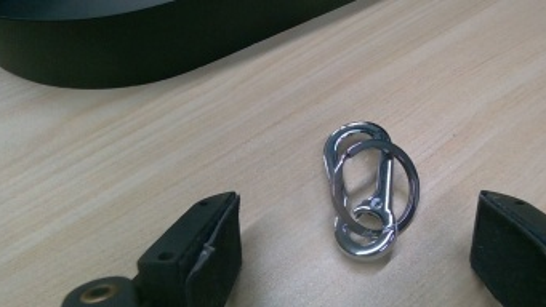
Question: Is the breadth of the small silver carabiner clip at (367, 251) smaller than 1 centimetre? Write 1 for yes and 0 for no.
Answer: 0

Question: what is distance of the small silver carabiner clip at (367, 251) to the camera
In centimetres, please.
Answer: About 10.5 centimetres from the camera.

